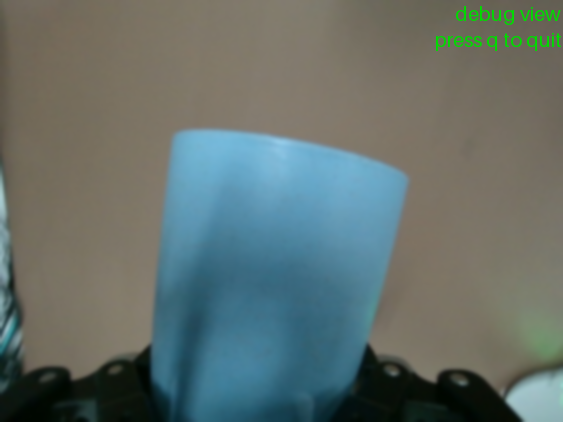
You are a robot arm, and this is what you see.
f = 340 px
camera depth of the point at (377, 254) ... 10 cm
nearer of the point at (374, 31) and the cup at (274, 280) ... the cup at (274, 280)
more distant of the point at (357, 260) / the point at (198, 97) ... the point at (198, 97)
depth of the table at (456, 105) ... 44 cm
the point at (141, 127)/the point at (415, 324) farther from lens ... the point at (415, 324)
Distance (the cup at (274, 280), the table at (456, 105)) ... 44 cm
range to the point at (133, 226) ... 56 cm
